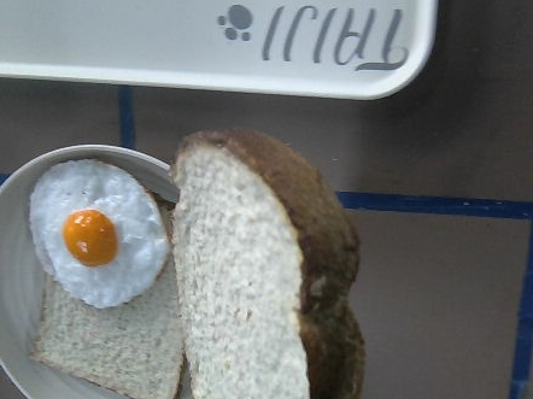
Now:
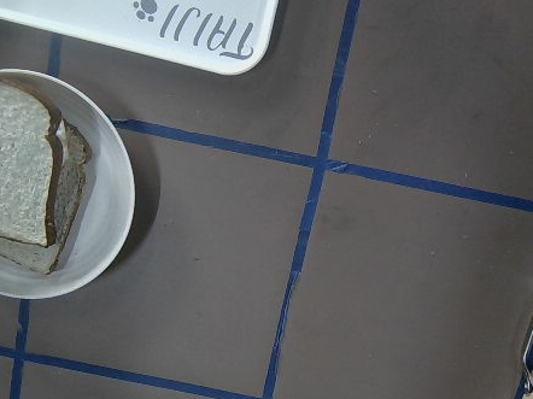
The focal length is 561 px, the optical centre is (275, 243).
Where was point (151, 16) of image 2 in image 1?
[245, 32]
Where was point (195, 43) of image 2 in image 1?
[317, 60]
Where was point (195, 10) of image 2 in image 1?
[309, 8]
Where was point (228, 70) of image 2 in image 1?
[372, 91]
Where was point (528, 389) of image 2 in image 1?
out of view
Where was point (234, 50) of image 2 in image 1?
[377, 57]
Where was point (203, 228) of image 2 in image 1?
[363, 328]
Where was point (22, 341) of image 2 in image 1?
out of view
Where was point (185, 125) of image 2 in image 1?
hidden
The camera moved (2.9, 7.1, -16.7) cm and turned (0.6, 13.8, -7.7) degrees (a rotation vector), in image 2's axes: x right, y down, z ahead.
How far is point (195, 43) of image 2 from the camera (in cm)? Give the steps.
In image 1: (317, 60)
Lens distortion: small
Without the rotation = (317, 60) rotated by (-0.6, -13.8, 7.7) degrees = (205, 64)
Disparity in y = 64 - 43 = 21 px
Pixels from centre = 64 - 243 = -179 px
Depth = (focal length * move down - pixels from centre * move ahead) / disparity = (561 * 7.1 - (-179) * (-16.7)) / 21 = (3983.1 - 2989.3) / 21 = 993.8 / 21 = 47.3 cm
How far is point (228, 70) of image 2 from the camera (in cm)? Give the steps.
In image 1: (372, 91)
Lens distortion: small
Without the rotation = (372, 91) rotated by (-0.6, -13.8, 7.7) degrees = (255, 105)
Disparity in y = 105 - 70 = 35 px
Pixels from centre = 105 - 243 = -138 px
Depth = (focal length * move down - pixels from centre * move ahead) / disparity = (561 * 7.1 - (-138) * (-16.7)) / 35 = (3983.1 - 2304.6) / 35 = 1678.5 / 35 = 48.0 cm
